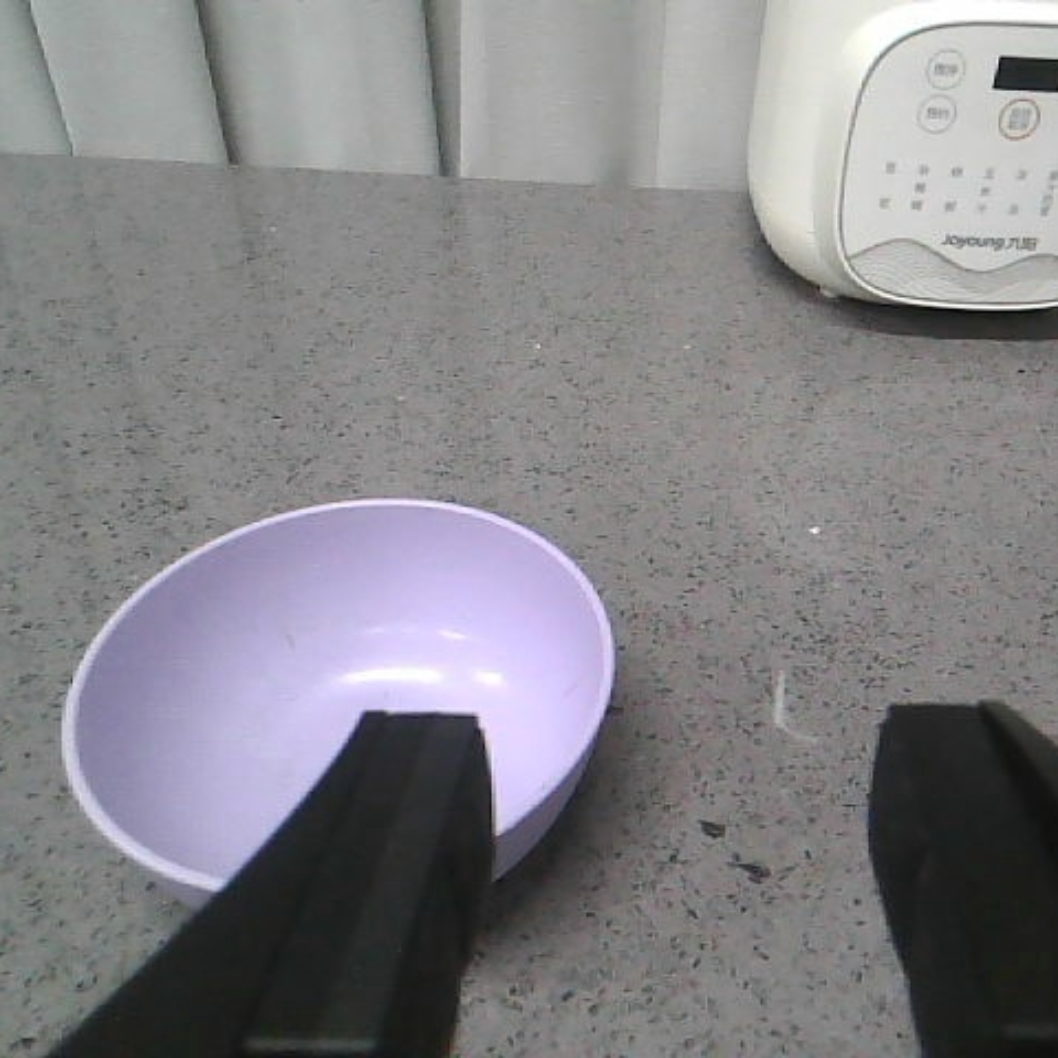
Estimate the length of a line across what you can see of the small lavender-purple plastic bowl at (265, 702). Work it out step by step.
Actual size ≈ 13.1 cm
Edges: (64, 720), (611, 672)
Size in the image = sqrt((611 - 64)^2 + (720 - 672)^2) = 549 px
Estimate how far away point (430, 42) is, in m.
0.658
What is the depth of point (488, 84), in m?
0.659
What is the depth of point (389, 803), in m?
0.095
